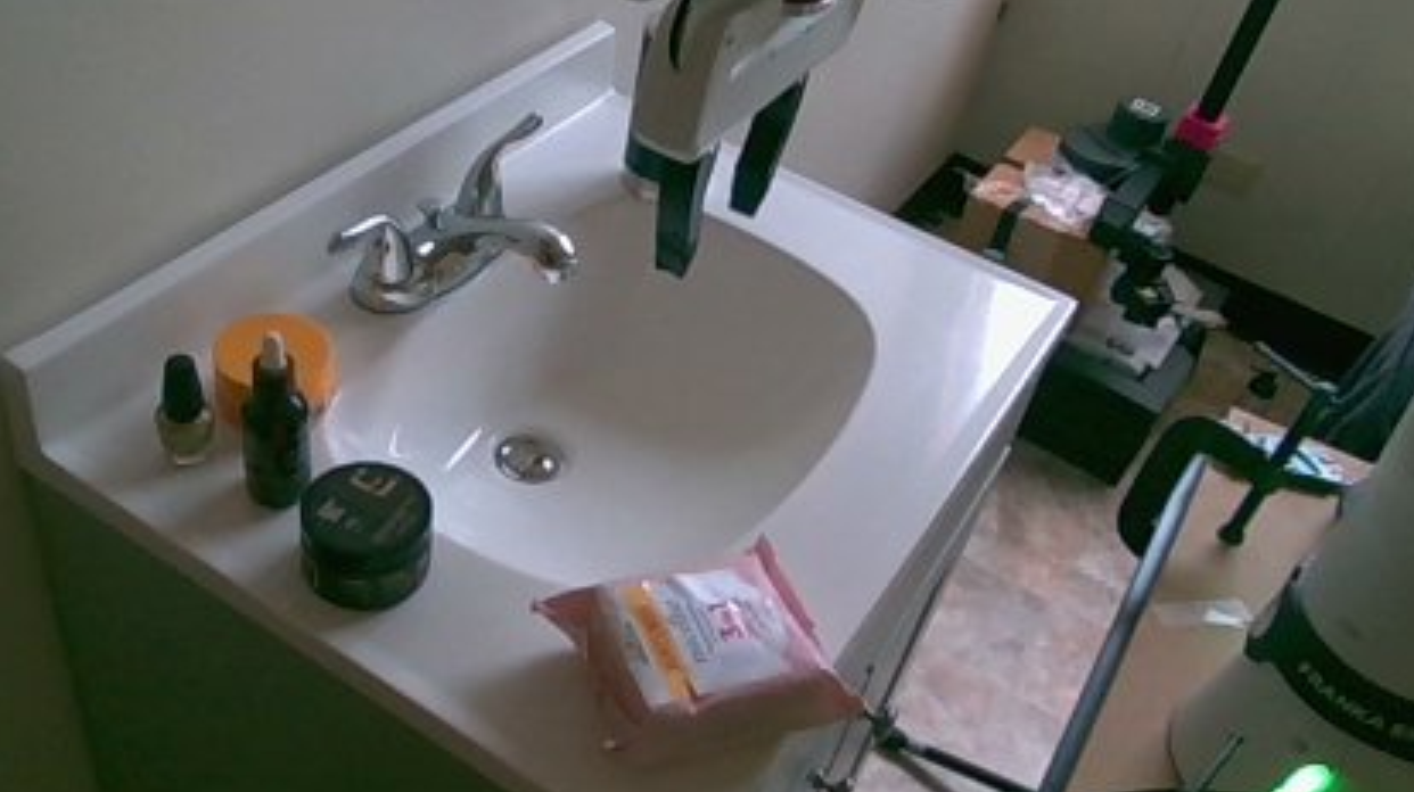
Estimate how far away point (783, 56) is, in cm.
71.5
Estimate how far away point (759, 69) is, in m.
0.694
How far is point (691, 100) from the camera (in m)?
0.646
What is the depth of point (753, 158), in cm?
80.9
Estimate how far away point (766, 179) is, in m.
0.811
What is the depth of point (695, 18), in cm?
63.0
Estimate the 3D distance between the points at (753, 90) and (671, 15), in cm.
7.8
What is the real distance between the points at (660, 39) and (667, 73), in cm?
1.6
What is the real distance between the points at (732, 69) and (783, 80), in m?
0.074
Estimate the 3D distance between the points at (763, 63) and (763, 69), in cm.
0.5
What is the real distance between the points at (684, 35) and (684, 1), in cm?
1.7
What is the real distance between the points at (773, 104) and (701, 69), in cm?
15.5
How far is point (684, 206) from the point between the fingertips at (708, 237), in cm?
7.3
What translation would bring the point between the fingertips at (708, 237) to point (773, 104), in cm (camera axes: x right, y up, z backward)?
3.6, 7.4, 2.2
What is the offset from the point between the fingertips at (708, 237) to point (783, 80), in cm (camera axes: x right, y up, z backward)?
3.6, 7.5, 7.4
